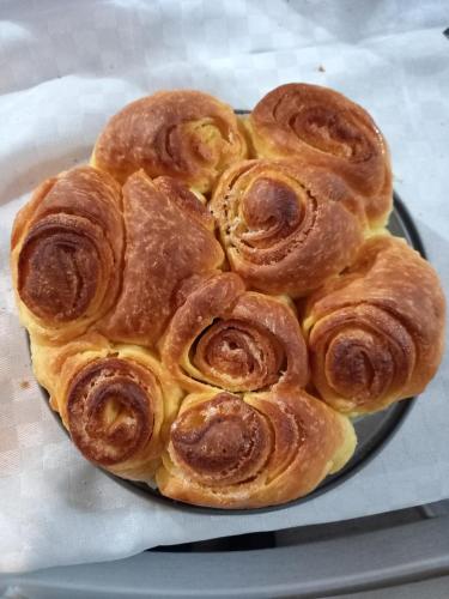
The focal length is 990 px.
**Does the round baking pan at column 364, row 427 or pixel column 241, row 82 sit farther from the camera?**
Pixel column 241, row 82.

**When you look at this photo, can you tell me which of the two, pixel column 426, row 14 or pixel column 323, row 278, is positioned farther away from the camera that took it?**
Pixel column 426, row 14.

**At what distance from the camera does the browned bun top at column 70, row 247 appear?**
Approx. 54.6cm.

